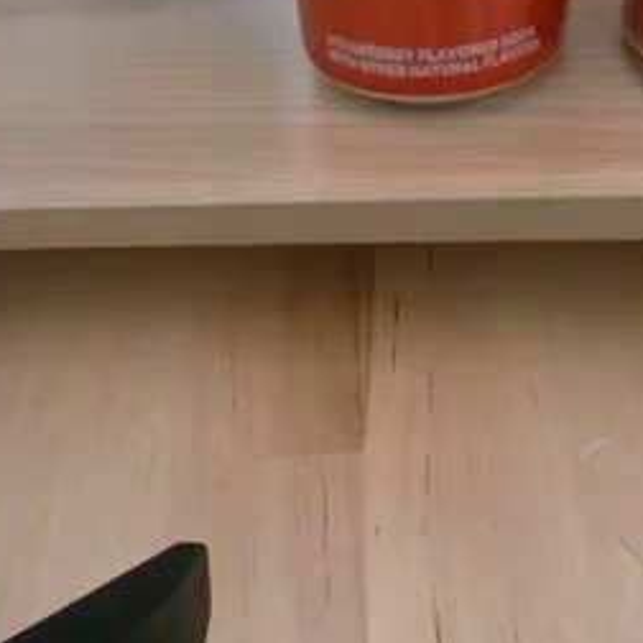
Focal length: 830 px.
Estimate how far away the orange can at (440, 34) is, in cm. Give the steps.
Real size: about 5.9 cm
Edge pixels: (302, 34), (562, 34)
Size in the image = 562 - 302 = 260 px
Distance from the camera = focal length * real size / size in the image = 830 * 5.9 / 260 = 18.8 cm
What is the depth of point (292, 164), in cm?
19.0
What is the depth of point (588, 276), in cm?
21.9
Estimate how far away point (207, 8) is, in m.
0.24
